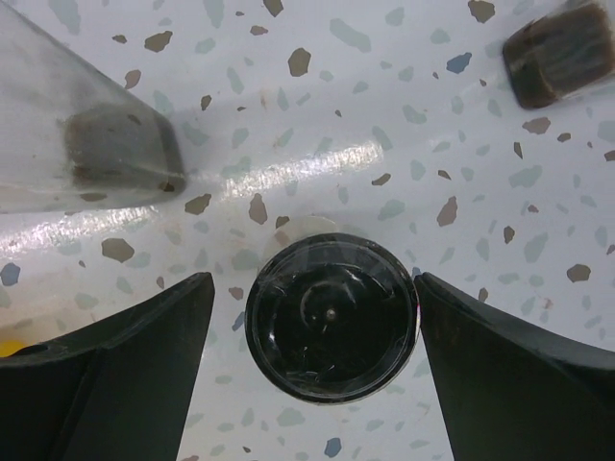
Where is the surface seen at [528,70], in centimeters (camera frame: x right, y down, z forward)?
(13.8, -10.7, 24.2)

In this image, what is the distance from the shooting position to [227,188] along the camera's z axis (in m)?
0.254

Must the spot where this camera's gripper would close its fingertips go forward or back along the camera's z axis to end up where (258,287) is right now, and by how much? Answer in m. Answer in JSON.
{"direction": "back", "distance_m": 0.018}

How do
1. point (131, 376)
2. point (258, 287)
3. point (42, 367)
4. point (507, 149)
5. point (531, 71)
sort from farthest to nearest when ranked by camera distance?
point (507, 149) → point (531, 71) → point (258, 287) → point (131, 376) → point (42, 367)

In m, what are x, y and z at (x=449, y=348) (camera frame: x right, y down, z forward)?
(0.040, 0.033, 0.111)

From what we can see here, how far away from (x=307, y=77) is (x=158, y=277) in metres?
0.168

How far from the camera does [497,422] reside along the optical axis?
8.1 cm

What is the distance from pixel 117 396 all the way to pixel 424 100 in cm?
25.0

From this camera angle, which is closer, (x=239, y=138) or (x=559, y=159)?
(x=239, y=138)

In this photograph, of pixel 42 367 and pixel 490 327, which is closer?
pixel 42 367

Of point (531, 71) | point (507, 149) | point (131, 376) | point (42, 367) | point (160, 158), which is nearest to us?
point (42, 367)

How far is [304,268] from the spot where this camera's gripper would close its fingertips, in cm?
2.1

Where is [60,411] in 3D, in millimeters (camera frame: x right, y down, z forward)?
(-45, 31, 65)

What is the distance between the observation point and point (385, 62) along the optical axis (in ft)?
0.839

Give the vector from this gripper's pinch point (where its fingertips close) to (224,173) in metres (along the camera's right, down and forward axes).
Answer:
(-0.059, -0.060, 0.104)

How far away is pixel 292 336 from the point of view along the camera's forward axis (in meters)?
0.130

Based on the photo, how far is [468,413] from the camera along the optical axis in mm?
98

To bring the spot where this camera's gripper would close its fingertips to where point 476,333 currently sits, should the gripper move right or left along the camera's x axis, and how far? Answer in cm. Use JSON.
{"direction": "right", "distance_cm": 4.1}

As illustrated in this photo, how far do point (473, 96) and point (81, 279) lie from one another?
0.974 feet

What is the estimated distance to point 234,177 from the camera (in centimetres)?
25.4

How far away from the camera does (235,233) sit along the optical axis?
258 mm

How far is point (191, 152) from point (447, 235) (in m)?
0.186

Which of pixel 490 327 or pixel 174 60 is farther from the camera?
pixel 174 60

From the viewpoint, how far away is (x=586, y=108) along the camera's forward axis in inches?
10.65

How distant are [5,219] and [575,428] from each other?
0.308 meters

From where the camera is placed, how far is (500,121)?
0.266m

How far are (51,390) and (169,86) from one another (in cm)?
22.6
